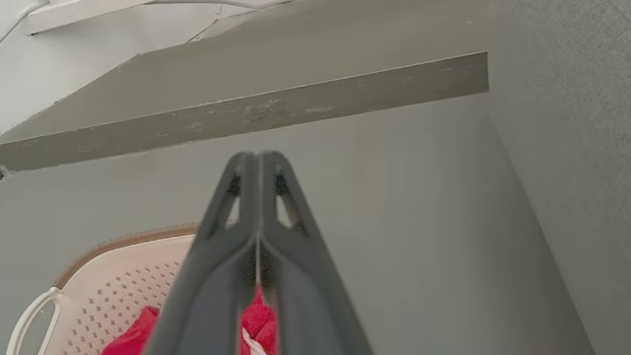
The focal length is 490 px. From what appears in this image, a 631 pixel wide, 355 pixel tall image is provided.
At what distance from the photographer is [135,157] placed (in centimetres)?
83.5

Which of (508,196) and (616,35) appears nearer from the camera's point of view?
(616,35)

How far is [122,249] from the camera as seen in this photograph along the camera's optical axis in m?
0.517

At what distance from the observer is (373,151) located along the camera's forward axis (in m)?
0.706

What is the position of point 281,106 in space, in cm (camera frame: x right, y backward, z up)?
(-5.4, -77.1, 11.2)

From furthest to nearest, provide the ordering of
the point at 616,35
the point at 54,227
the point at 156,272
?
the point at 54,227 → the point at 156,272 → the point at 616,35

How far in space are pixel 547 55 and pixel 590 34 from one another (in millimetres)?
45

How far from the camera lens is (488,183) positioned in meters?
0.625

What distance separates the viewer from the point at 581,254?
36.3cm

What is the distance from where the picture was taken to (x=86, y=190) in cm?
80.2

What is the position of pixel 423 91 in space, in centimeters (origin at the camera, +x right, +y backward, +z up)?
(15.9, -74.3, 12.9)

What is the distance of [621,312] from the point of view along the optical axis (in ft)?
1.029

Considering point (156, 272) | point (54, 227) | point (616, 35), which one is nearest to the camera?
point (616, 35)

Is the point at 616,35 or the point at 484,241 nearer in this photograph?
the point at 616,35

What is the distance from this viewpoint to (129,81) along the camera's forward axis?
0.906 m

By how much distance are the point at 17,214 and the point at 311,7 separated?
0.669 meters

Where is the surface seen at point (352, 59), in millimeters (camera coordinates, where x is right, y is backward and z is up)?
(59, -760, 184)

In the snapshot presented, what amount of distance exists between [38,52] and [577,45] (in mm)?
875

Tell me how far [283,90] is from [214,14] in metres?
0.375

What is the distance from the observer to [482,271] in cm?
54.7

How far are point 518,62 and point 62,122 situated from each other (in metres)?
0.769

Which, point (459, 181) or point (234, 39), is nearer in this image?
point (459, 181)

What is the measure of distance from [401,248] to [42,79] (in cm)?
74.1
